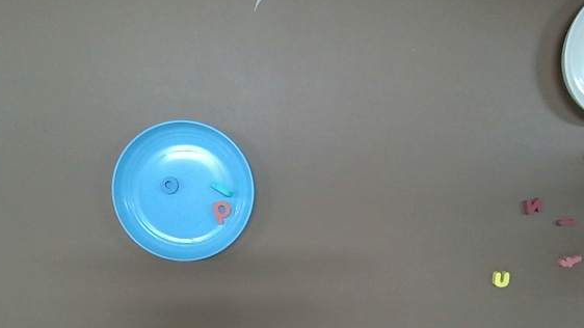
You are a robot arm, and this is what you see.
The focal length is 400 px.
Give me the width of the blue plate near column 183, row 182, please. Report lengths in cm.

19.7

